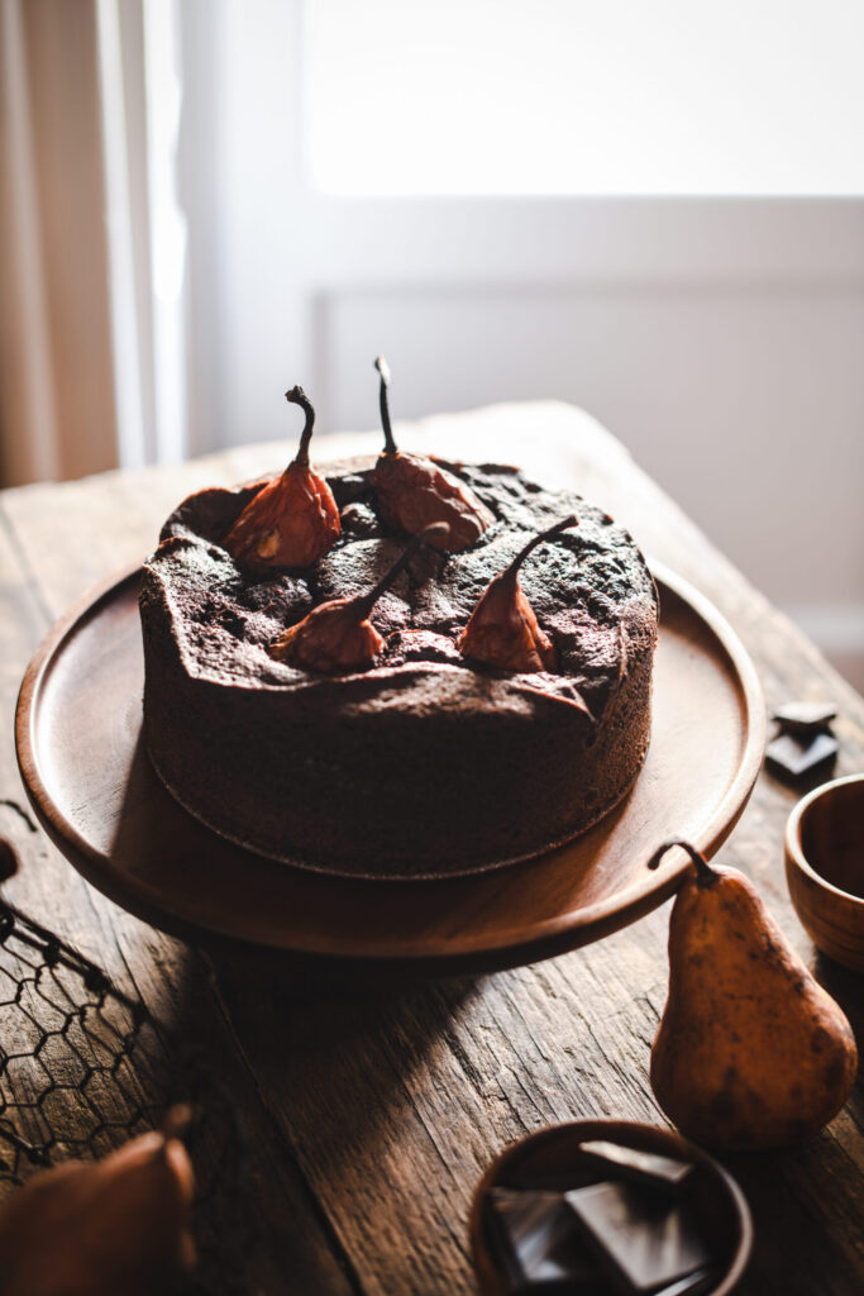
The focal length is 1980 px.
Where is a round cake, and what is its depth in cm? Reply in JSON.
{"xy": [420, 692], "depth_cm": 72.1}
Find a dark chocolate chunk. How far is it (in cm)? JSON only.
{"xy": [636, 1165], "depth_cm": 66.5}
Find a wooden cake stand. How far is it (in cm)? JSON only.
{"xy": [353, 911], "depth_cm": 71.6}
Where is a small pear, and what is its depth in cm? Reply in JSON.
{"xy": [424, 490], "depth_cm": 82.4}
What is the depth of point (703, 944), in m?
0.722
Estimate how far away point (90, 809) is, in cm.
76.1
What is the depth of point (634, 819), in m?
0.772
